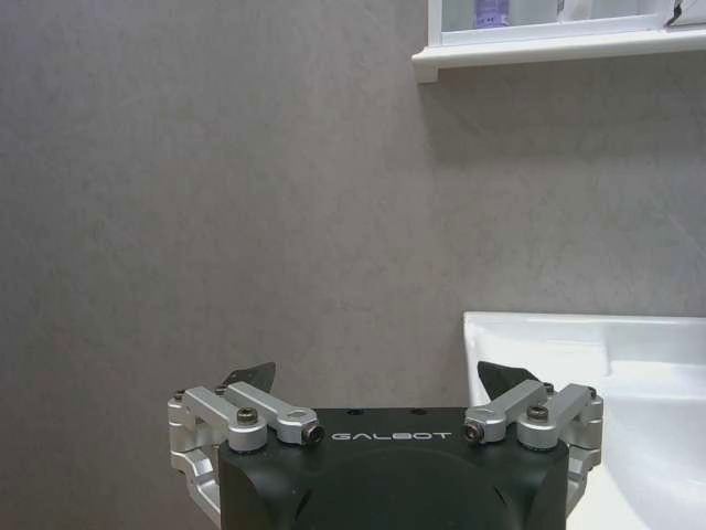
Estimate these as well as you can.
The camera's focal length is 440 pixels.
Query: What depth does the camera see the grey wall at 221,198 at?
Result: 22.4 centimetres
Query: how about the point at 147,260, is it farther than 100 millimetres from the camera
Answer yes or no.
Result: yes
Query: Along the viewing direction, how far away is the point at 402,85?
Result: 19.6 centimetres
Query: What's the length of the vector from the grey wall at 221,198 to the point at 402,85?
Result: 10.6 centimetres
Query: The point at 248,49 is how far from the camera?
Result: 20.5 centimetres
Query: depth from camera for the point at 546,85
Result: 18.6 centimetres
